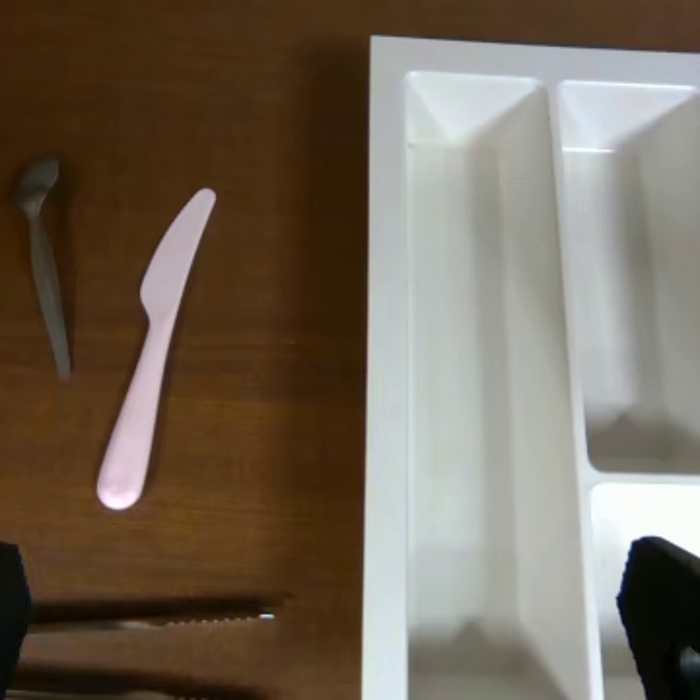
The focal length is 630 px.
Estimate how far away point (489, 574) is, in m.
0.30
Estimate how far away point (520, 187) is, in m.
0.34
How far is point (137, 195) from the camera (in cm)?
34.6
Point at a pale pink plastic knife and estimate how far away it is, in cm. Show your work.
Location: (125, 463)
Edges: (111, 508), (188, 204)
Size in the image = sqrt((188 - 111)**2 + (508 - 204)**2) = 314 px
Physical size ~ 16.3 cm
Distance from the camera = focal length * physical size / size in the image = 630 * 16.3 / 314 = 32.7 cm
